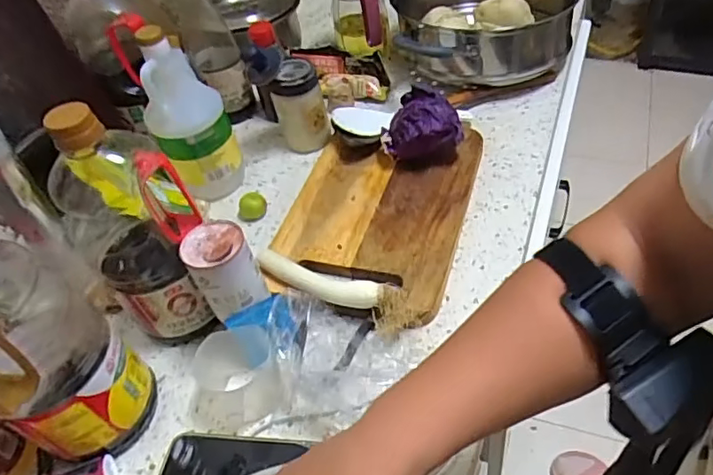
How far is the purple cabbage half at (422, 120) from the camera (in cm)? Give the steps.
Endpoints: (382, 136), (463, 135)
Real size ≈ 10.0 cm
Size in pixels = √((463 − 382)² + (136 − 135)²) = 81 px
Focal length ≈ 570 px
Distance = focal length × real size ÷ size in pixels = 570 × 10.0 ÷ 81 = 70.4 cm
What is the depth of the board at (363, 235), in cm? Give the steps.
Endpoints: (482, 138), (379, 325)
Real size ≈ 25.6 cm
Size in pixels = √((482 − 379)² + (325 − 138)²) = 213 px
Distance = focal length × real size ÷ size in pixels = 570 × 25.6 ÷ 213 = 68.5 cm
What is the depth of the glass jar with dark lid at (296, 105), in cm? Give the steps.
Endpoints: (286, 58), (312, 152)
Real size ≈ 13.2 cm
Size in pixels = √((312 − 286)² + (152 − 58)²) = 98 px
Distance = focal length × real size ÷ size in pixels = 570 × 13.2 ÷ 98 = 76.8 cm
